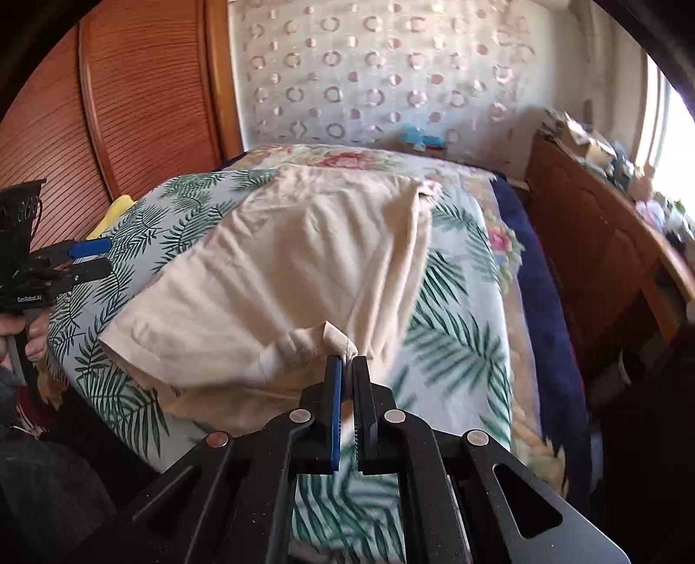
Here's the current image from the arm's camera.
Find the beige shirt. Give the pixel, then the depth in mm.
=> (304,260), 237 millimeters
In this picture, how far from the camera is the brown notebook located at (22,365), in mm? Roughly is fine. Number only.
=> not in this picture
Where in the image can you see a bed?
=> (456,347)
